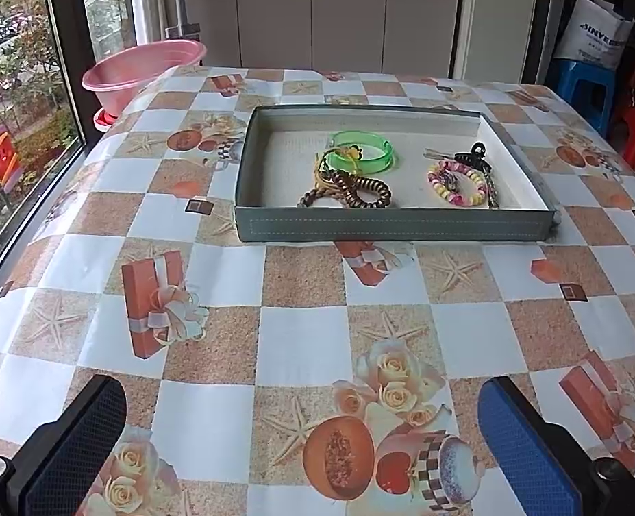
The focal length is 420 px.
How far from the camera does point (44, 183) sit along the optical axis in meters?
1.062

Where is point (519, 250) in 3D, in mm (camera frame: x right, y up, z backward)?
(188, 7, -361)

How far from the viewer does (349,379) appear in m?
0.268

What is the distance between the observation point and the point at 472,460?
22.4 cm

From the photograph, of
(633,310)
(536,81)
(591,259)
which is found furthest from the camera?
(536,81)

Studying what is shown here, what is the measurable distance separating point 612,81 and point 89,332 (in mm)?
2076

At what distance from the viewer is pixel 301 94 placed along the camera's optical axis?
60.5 centimetres

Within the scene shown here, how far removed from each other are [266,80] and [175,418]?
1.845 feet

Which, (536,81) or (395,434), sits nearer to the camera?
(395,434)

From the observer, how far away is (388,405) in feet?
0.833

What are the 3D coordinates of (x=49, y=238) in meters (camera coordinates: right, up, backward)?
(-0.253, 0.018, -0.342)

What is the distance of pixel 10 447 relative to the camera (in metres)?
0.198

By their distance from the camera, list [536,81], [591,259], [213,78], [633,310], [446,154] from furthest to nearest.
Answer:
[536,81] > [213,78] > [446,154] > [591,259] > [633,310]

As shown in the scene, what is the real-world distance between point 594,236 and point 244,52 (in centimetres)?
155.8

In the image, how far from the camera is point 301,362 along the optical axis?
27.8cm

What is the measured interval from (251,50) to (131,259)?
1.501 meters

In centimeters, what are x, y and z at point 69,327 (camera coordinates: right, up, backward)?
(-18.5, -5.3, -27.4)

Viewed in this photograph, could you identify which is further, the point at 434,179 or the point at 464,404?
the point at 434,179

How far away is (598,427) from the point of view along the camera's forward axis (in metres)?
0.233

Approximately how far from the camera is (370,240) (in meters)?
0.365

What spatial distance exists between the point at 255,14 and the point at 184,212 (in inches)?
55.59

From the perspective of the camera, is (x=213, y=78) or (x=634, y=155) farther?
(x=634, y=155)

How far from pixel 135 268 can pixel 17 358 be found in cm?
12.4
